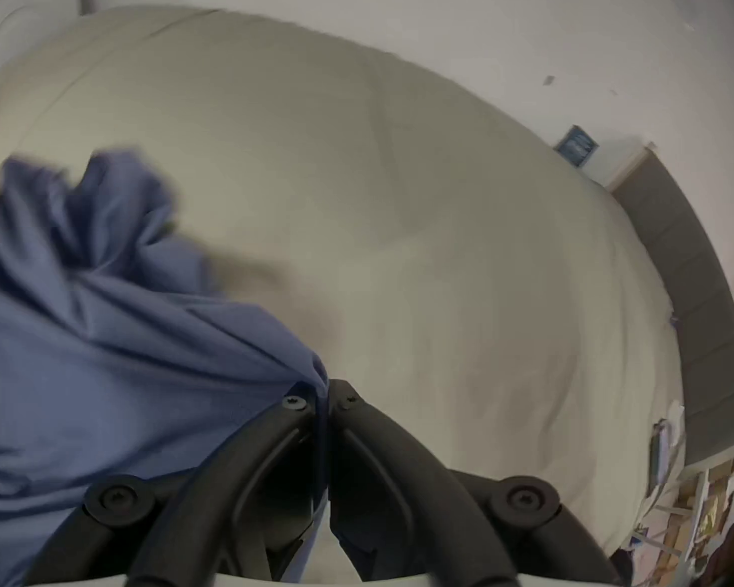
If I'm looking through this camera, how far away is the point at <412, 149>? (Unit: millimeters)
About 346 mm
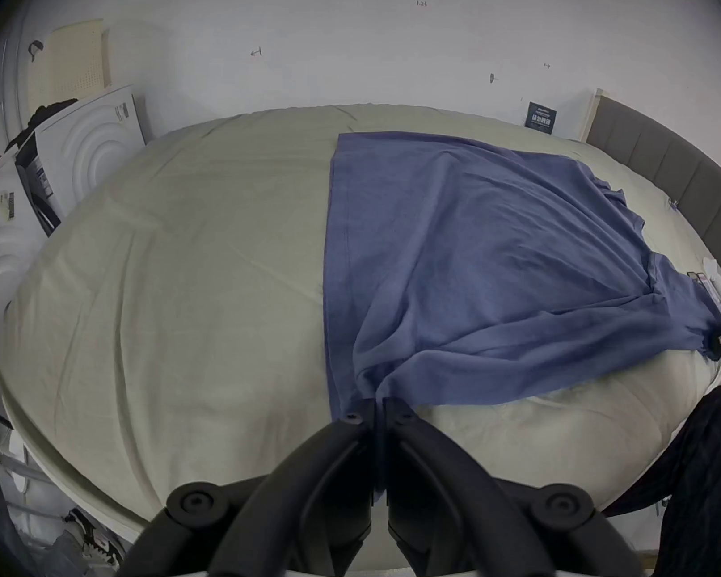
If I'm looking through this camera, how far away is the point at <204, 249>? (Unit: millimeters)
About 235 mm
